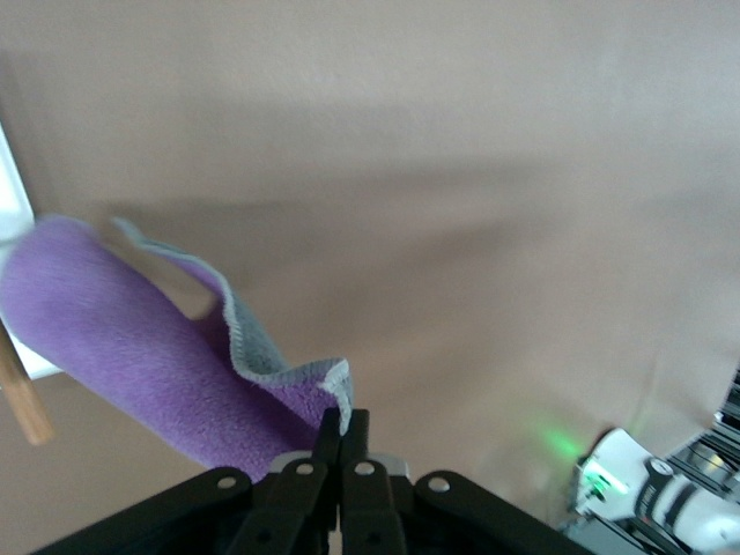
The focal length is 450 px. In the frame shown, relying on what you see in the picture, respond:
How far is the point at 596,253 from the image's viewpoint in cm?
73.1

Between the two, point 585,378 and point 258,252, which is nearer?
point 258,252

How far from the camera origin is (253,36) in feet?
1.202

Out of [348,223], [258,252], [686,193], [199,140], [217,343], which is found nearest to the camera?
[217,343]

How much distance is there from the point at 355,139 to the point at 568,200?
0.365m

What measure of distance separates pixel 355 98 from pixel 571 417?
0.744 meters

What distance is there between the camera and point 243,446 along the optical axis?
0.185 metres

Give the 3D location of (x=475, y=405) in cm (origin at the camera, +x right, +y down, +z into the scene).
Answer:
(15.8, 19.0, 69.1)

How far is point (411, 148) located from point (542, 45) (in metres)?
0.219

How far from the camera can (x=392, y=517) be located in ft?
0.307

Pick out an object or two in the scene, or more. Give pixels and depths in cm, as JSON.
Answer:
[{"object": "wooden rod", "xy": [23, 399], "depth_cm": 27.5}, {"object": "purple towel", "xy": [128, 348], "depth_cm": 23.5}]

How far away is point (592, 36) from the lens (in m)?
0.569

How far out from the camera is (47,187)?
0.327 m

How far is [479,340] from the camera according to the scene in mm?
644

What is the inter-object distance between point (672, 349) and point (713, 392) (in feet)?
1.379

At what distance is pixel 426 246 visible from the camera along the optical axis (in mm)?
535

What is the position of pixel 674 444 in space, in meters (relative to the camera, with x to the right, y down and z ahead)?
(0.847, 0.456, 1.250)

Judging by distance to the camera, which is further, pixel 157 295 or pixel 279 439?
pixel 157 295
